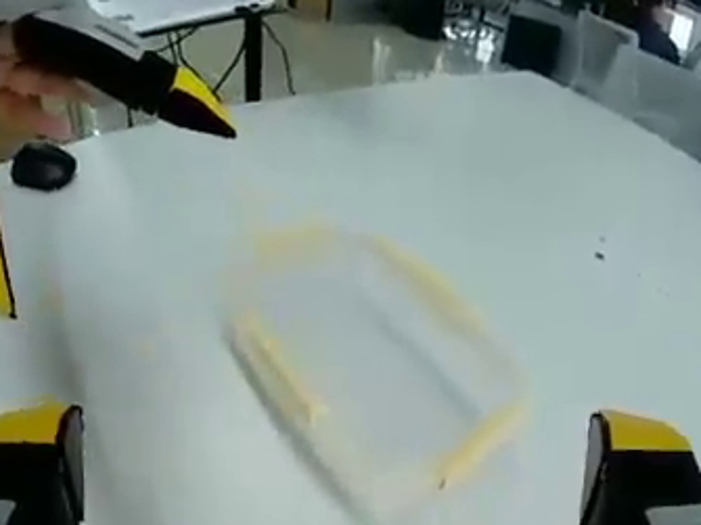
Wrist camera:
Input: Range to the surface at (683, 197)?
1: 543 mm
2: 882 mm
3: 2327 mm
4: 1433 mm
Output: 1
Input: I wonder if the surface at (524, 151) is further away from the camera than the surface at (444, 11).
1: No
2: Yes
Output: 1
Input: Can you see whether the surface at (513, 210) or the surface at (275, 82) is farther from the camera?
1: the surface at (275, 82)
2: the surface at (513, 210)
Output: 1
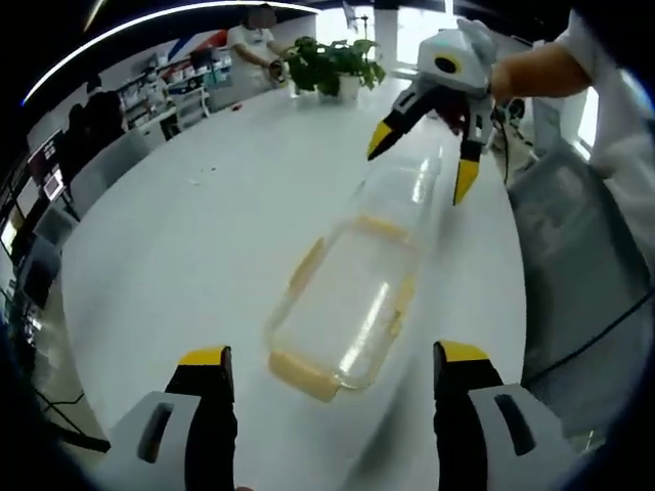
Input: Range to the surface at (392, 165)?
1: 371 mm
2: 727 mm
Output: 1
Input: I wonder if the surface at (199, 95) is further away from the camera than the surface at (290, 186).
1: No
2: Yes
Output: 2
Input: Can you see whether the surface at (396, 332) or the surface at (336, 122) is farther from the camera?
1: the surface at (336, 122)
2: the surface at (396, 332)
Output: 1
